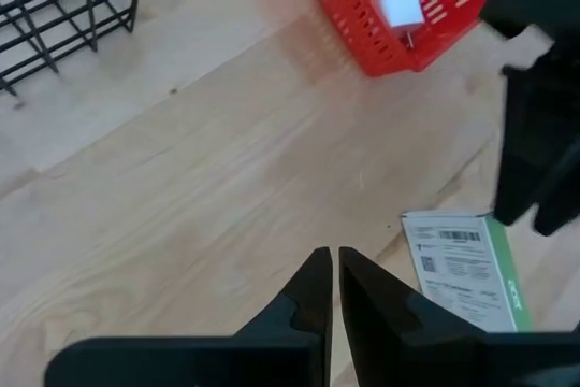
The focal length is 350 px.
Question: how much to nudge the hand left or right for the white charger block @ [410, 16]
Answer: 3.0 inches right.

Question: In the tool frame, what is the left/right and up/down move toward the red basket @ [385, 57]?
Answer: 2.0 inches right, 2.5 inches up.

Question: Depth to the red basket @ [385, 57], please.
Answer: 9.9 inches.

Question: Distance of the white charger block @ [410, 16] from the lens?
Answer: 10.7 inches.

